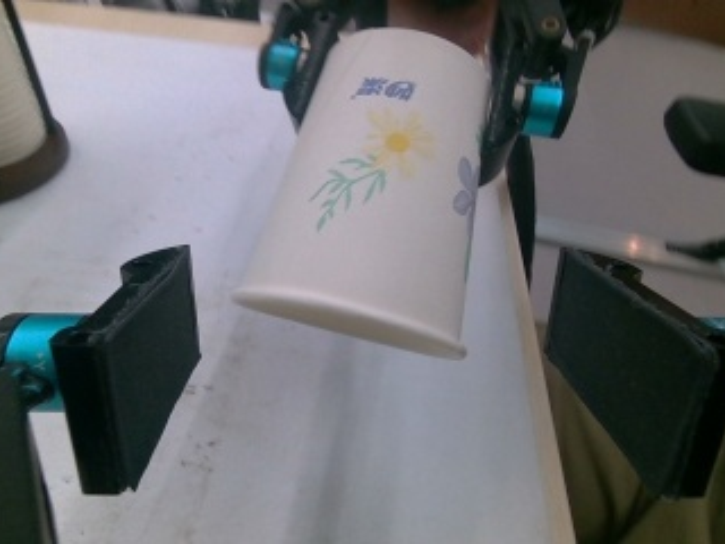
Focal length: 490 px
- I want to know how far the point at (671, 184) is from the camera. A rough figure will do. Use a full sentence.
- The point at (671, 184) is at a depth of 144 cm.
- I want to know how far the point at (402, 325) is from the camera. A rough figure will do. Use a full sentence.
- The point at (402, 325) is at a depth of 11 cm.
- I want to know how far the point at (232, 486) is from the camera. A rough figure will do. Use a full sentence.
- The point at (232, 486) is at a depth of 20 cm.
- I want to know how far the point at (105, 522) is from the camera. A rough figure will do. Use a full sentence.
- The point at (105, 522) is at a depth of 18 cm.
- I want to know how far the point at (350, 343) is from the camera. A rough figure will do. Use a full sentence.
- The point at (350, 343) is at a depth of 25 cm.
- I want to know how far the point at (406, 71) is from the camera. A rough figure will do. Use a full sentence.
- The point at (406, 71) is at a depth of 14 cm.
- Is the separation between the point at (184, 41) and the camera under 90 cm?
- Yes
